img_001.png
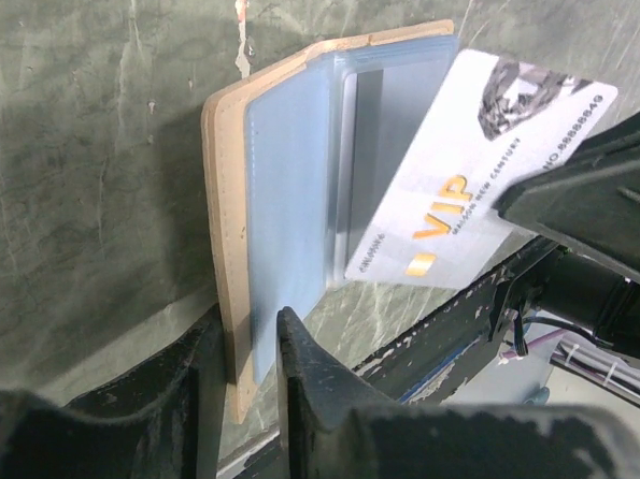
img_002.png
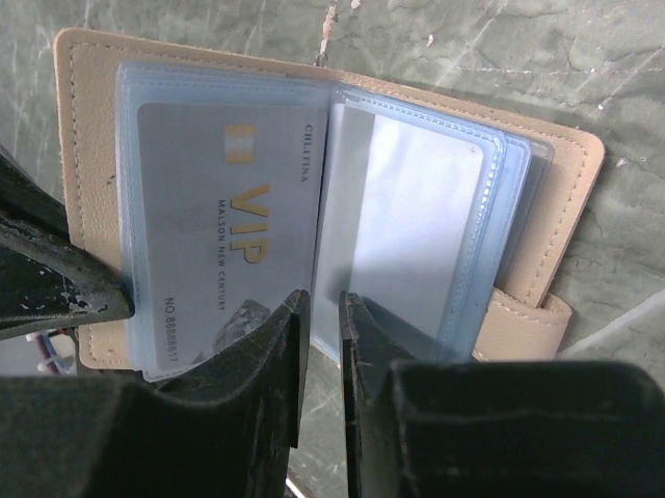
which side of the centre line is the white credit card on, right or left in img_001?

right

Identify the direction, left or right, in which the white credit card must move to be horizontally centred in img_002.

right

